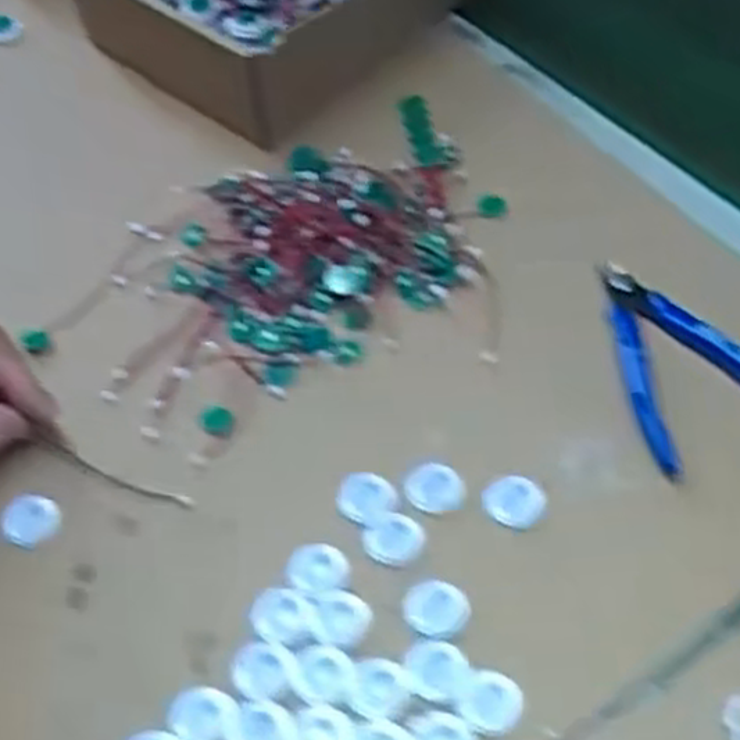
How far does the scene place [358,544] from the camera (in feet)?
1.503

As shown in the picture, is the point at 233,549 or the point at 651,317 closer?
the point at 233,549

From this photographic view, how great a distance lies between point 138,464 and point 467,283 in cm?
18.0

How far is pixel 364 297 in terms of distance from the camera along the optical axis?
1.761ft

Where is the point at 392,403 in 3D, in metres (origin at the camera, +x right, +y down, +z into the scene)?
(0.010, 0.015, 0.503)

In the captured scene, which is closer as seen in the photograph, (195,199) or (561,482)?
(561,482)

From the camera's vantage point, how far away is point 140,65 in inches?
25.61

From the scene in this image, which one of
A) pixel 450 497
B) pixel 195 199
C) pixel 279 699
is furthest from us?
pixel 195 199

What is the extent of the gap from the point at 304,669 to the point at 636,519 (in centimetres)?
15.0

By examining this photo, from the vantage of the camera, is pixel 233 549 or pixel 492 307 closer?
pixel 233 549

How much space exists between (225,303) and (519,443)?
0.547 feet

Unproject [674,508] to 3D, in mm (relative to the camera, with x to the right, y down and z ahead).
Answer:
(129, 59, 457)

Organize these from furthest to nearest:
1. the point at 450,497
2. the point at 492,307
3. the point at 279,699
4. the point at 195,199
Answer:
the point at 195,199
the point at 492,307
the point at 450,497
the point at 279,699

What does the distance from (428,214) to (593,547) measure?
0.651 ft

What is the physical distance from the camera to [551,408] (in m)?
0.488

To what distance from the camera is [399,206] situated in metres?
0.560

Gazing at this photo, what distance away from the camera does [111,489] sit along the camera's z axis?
19.26 inches

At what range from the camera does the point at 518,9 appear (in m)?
0.695

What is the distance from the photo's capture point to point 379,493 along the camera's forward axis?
472 mm

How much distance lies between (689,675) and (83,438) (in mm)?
283

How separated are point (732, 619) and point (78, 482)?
0.285m

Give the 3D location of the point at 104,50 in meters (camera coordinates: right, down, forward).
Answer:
(-0.165, -0.199, 0.668)

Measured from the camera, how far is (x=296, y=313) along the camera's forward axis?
1.751 ft
